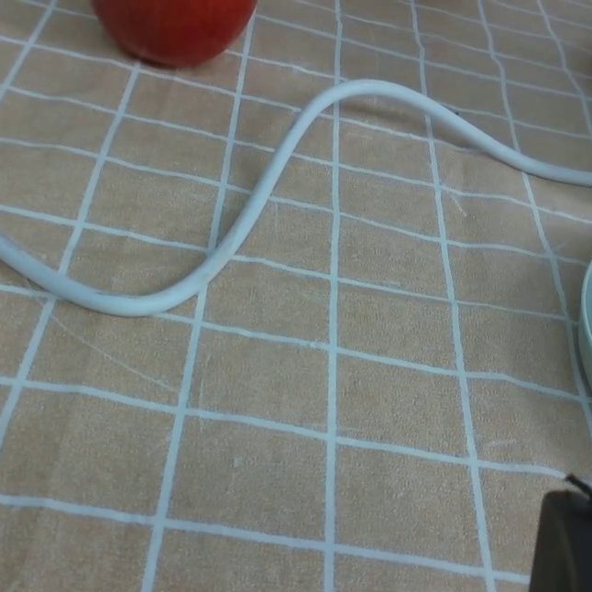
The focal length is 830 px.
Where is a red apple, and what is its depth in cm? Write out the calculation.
Pixel: (173, 33)
Edges: (110, 33), (240, 33)
Span in the image = 240 - 110 = 130 px
Actual span ~ 5.8 cm
Depth = focal length * actual span / span in the image = 830 * 5.8 / 130 = 37.0 cm
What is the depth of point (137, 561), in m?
0.21
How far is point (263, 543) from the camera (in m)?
0.23
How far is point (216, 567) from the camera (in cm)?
21.7
